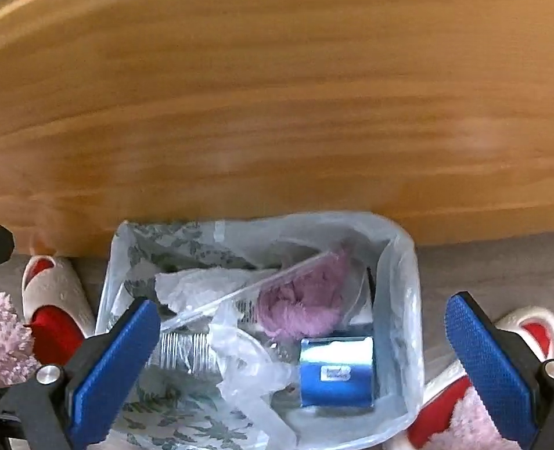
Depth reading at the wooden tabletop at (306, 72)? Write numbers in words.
Fifteen centimetres
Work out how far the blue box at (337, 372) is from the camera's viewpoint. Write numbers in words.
Twenty-seven centimetres
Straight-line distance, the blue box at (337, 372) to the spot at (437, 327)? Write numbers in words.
Nineteen centimetres
